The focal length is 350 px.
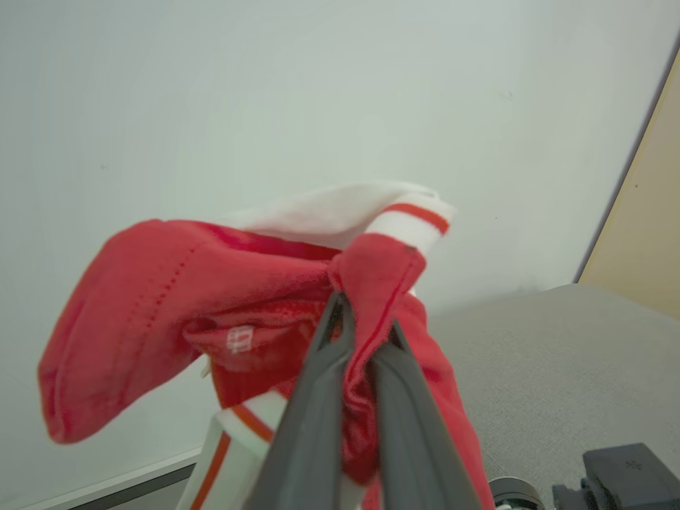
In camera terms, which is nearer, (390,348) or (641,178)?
(390,348)

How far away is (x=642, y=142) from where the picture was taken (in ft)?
4.420

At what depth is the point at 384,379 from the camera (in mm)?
75

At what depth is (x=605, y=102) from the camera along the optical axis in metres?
1.137

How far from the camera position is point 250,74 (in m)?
0.498

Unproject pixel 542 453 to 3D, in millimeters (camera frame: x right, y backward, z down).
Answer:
(292, -467, 287)

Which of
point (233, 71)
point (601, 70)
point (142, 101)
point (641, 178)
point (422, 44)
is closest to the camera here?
point (142, 101)

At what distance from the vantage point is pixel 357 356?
0.266 feet

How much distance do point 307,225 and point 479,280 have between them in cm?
106.6

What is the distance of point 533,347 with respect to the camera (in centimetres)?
68.8

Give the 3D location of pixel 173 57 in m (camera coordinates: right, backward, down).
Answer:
(-0.208, -0.440, -0.247)

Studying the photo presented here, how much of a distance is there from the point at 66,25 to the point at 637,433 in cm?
94.3

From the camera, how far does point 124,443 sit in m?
0.586

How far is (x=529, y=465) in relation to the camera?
17.89 inches

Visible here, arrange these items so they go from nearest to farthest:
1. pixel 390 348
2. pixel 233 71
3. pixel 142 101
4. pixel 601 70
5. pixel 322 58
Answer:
1. pixel 390 348
2. pixel 142 101
3. pixel 233 71
4. pixel 322 58
5. pixel 601 70

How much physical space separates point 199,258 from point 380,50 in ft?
2.006

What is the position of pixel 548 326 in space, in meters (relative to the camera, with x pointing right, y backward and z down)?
(0.491, -0.785, 0.170)

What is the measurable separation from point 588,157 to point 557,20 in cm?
57.6

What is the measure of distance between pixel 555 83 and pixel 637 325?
0.690 m

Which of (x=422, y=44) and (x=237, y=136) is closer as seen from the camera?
(x=237, y=136)

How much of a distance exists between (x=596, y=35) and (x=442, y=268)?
80.4cm

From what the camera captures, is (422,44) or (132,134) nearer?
(132,134)

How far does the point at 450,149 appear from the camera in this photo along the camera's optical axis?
0.786m
